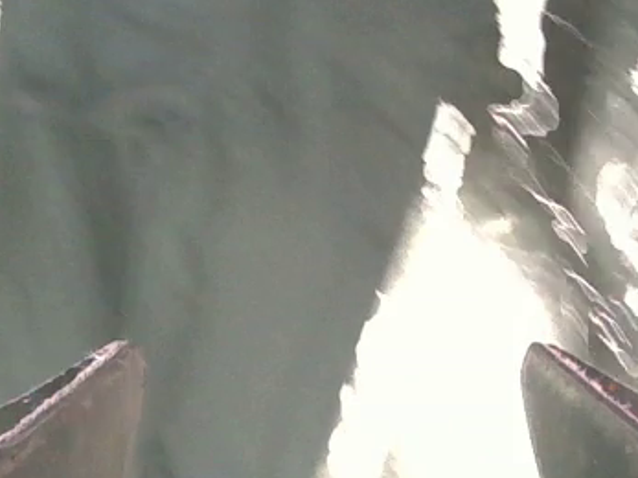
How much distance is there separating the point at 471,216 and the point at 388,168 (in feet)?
0.150

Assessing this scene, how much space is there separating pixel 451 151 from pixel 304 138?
0.232ft

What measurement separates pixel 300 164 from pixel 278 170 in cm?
1.2

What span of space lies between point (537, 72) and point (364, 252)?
11.7 cm

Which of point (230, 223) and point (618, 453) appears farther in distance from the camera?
point (230, 223)

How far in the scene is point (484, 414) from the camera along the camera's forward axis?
0.369 meters

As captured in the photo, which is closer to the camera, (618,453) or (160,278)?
(618,453)

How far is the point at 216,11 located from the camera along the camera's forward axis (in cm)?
34.4

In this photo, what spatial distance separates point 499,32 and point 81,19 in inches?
7.89

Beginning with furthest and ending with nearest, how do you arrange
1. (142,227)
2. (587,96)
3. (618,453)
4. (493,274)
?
(142,227), (493,274), (587,96), (618,453)

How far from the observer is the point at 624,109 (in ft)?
1.044

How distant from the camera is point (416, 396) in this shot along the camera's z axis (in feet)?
1.226

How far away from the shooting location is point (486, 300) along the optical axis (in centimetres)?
35.3

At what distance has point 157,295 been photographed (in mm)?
390

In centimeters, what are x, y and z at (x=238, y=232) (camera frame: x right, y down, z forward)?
(-4.1, -0.3, 37.1)

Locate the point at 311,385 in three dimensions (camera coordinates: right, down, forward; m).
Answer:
(-0.004, 0.079, 0.385)

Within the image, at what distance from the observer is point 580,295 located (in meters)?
0.342

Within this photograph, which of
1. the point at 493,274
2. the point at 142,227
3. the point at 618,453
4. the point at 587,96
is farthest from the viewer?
the point at 142,227

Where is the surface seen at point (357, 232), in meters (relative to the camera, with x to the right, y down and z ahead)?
(0.019, -0.003, 0.358)

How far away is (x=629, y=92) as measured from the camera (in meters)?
0.316

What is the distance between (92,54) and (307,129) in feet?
0.374

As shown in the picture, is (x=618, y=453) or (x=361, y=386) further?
(x=361, y=386)

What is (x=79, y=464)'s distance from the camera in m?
0.114
